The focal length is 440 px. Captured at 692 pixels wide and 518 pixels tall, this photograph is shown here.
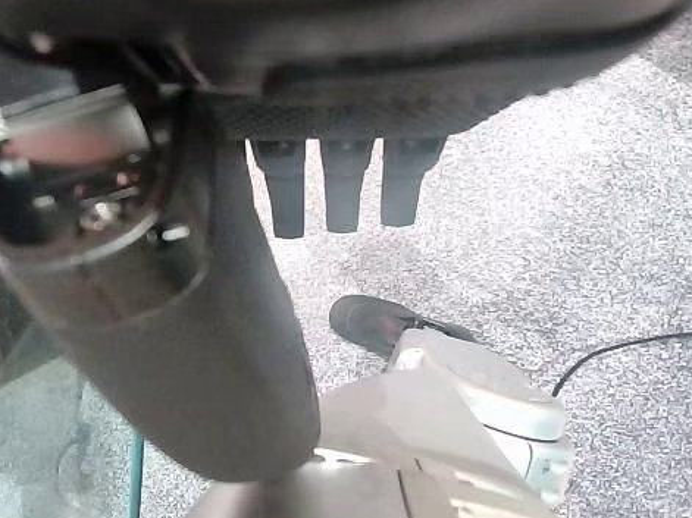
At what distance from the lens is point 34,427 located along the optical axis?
0.663 m

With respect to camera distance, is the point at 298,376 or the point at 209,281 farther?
the point at 298,376

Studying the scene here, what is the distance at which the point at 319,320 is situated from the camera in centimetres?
61.4

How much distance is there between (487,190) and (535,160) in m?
0.070

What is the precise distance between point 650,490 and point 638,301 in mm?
219

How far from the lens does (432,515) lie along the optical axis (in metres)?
0.123

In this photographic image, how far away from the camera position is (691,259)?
569mm

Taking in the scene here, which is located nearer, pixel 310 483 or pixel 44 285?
pixel 44 285

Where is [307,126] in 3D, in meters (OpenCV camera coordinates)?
(-0.006, -0.021, 0.071)

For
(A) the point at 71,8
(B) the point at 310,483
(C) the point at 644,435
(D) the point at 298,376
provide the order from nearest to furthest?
(A) the point at 71,8
(D) the point at 298,376
(B) the point at 310,483
(C) the point at 644,435

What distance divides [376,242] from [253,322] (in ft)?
1.794

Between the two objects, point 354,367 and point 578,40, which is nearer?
point 578,40

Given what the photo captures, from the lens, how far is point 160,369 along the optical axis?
0.215ft

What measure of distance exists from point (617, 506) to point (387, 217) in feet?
1.942

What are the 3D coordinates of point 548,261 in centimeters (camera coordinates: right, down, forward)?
(25.2, 0.3, 58.5)

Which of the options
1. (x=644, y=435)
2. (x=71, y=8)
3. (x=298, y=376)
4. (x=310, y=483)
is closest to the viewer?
(x=71, y=8)

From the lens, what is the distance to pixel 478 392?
271 millimetres

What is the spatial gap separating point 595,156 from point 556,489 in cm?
45.8

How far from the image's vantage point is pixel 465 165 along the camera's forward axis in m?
0.611

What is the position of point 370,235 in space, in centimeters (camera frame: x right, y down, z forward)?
(3.3, -3.3, 61.7)

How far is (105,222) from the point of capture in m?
0.051

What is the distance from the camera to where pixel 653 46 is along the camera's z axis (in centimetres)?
60.5
